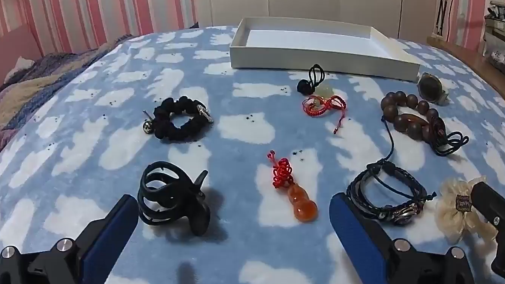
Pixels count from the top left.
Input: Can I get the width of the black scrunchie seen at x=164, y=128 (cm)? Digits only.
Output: 5.6
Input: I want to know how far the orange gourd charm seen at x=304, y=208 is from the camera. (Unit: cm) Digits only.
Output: 15.1
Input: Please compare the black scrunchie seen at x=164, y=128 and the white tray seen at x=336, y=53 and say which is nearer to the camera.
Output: black scrunchie
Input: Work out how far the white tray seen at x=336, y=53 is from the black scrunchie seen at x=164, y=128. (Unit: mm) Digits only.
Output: 263
